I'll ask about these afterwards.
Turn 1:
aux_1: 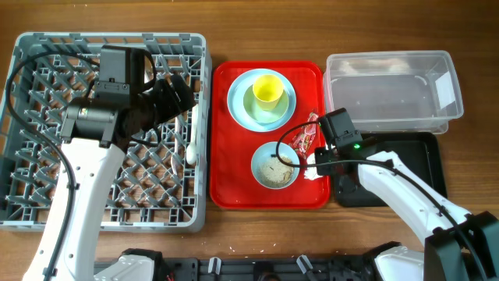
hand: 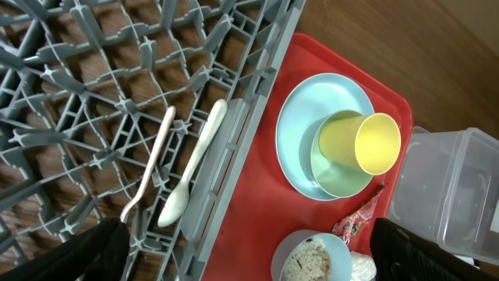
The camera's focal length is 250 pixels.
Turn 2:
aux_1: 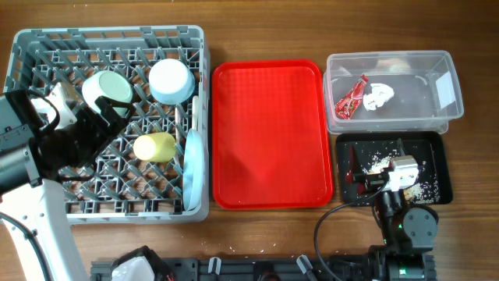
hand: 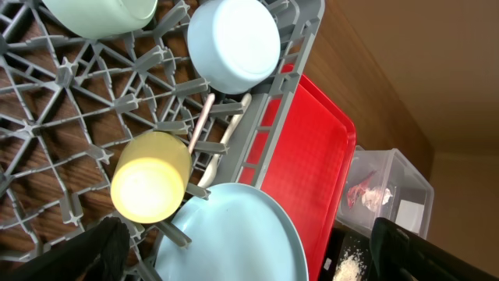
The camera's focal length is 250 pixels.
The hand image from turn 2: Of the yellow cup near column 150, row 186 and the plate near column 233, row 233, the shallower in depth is the yellow cup.
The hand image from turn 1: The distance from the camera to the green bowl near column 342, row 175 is 37.8 centimeters.
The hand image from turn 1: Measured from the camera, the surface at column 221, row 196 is 22.7 centimeters away.
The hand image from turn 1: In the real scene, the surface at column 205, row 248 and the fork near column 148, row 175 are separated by 9.7 centimeters, point to point.
